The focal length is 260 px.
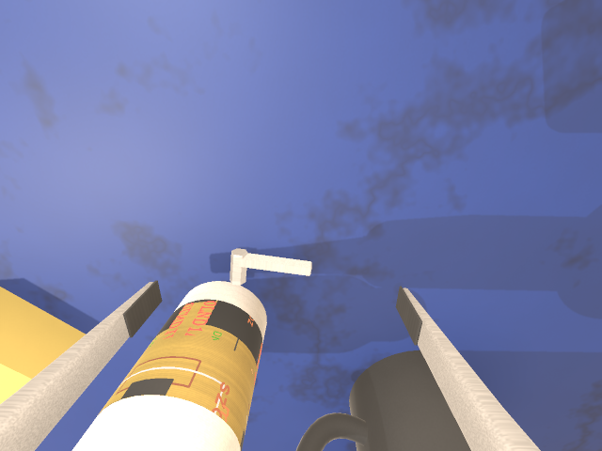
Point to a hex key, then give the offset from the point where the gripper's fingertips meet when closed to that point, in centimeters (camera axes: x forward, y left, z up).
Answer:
(263, 262), offset (1.1, 0.7, 1.1)

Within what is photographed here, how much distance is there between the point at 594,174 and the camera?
0.350 ft

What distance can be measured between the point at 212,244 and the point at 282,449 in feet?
0.498

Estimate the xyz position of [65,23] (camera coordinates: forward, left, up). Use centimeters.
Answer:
(9.1, 8.4, 7.2)

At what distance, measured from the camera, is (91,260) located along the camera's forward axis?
12.4 centimetres

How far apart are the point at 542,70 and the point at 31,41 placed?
188mm

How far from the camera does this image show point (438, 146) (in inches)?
4.08

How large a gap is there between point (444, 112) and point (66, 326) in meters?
0.209

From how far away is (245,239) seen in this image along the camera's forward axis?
0.389ft

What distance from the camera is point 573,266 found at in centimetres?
12.1

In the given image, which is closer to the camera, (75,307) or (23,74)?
(23,74)

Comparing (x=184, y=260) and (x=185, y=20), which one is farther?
(x=184, y=260)

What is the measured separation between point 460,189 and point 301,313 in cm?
9.4

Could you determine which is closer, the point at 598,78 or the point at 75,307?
the point at 598,78

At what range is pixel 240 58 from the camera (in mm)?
94

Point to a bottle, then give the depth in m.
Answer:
[189,379], 0.077 m

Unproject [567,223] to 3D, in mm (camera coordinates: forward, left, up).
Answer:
(114, -119, 1)

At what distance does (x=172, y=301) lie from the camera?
0.430 feet

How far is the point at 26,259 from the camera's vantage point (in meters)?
0.124
